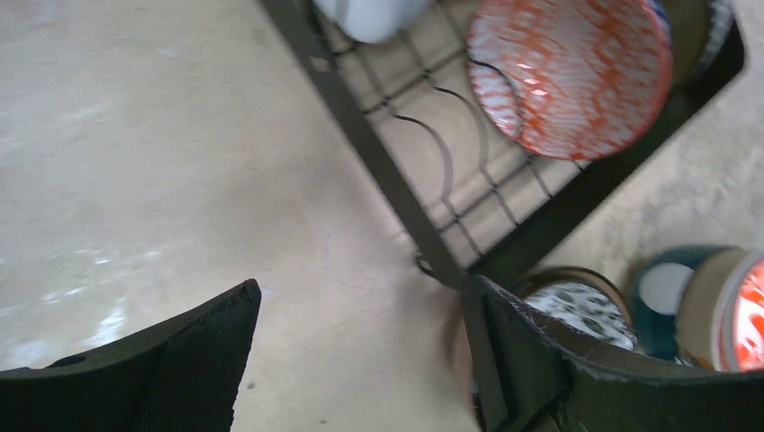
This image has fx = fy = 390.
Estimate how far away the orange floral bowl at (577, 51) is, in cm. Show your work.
Actual size ~ 12.0 cm
Opposite edges: (470, 80), (671, 80)
Size in pixels = 671 - 470 = 201 px
Depth = focal length * actual size / size in pixels = 390 * 12.0 / 201 = 23.3 cm
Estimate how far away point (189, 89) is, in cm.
22.3
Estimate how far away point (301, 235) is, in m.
0.248
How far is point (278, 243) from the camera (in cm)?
24.4
